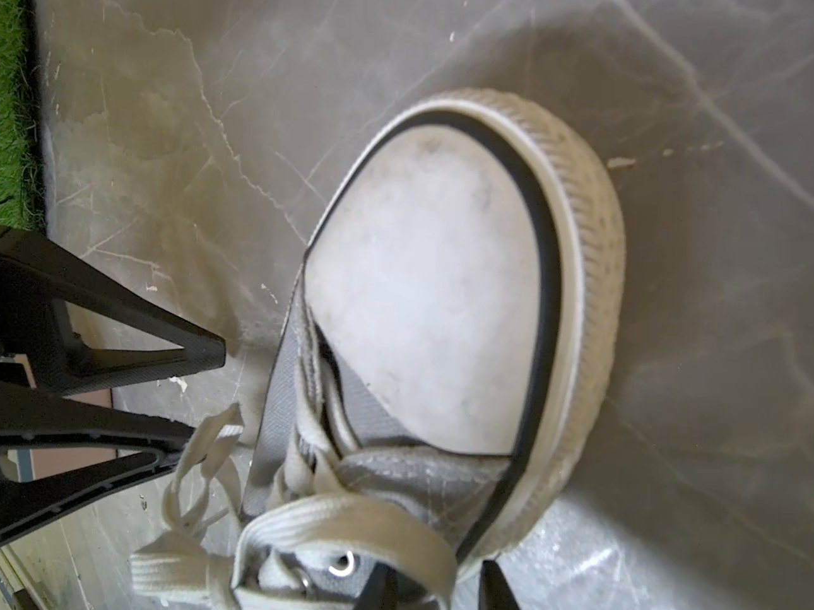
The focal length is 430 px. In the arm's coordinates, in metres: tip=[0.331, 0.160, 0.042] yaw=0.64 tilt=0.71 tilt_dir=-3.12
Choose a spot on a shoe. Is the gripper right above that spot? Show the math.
Shoe: pixel (442, 370)
Spot straight below the gripper: (430, 582)
Offset right in the picture ≈ 0.008 m
Offset up in the picture ≈ 0.046 m
Picture right, in the arm's axes = (cos(yaw), sin(yaw)) = (cos(0.64), sin(0.64)) = (0.802, 0.597)
Picture up, in the arm's axes = (-sin(yaw), cos(yaw)) = (-0.597, 0.802)
Move = offset right × picture right + offset up × picture up = 0.008 × (0.802, 0.597) + 0.046 × (-0.597, 0.802) = (-0.021, 0.042) m
Target = tip + move = (0.331, 0.160) + (-0.021, 0.042) = (0.310, 0.202) m
Length of the move = √((-0.021)² + 0.042²) = 0.047 m
Lined up (within 0.02 m)? 0.047 ≥ 0.02, so no
